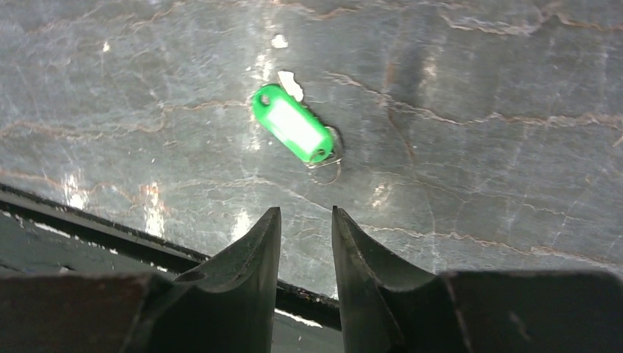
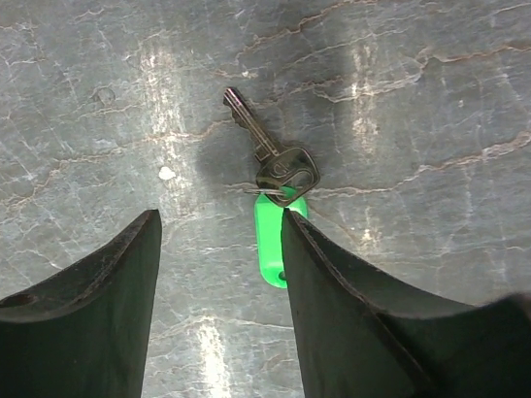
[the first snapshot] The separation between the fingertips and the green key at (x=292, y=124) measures 1.8in.
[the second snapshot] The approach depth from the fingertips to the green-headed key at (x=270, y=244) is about 0.4in.
